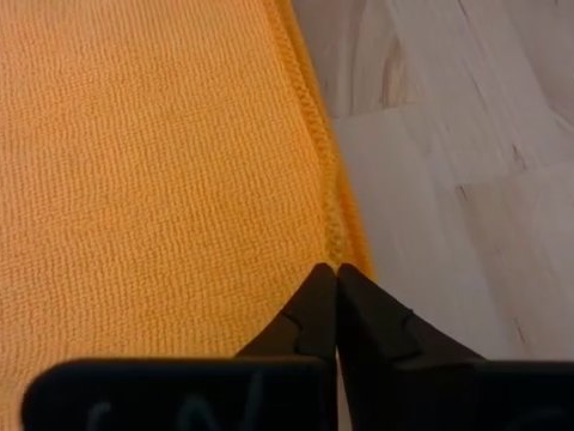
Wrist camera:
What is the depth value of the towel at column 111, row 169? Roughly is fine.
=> 0.13 m.
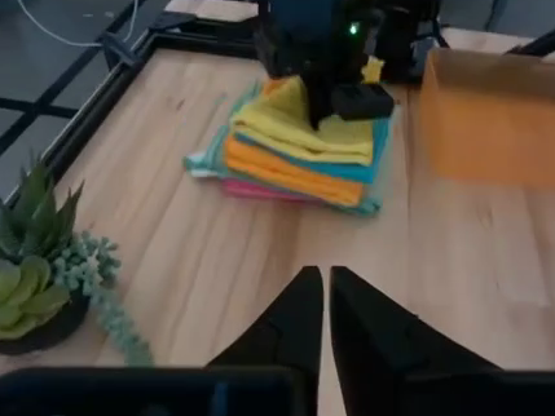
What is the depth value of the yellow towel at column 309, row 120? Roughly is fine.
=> 0.43 m.
